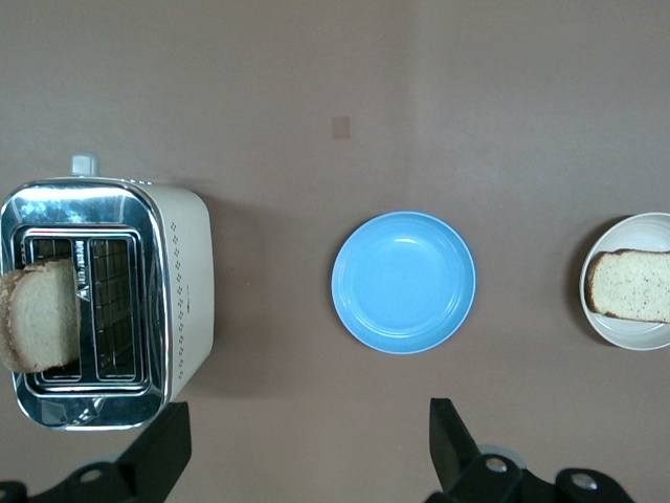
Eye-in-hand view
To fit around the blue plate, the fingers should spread 0.198 meters.
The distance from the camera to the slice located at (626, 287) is 0.572 meters.
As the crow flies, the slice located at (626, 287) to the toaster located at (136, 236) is 0.633 meters.
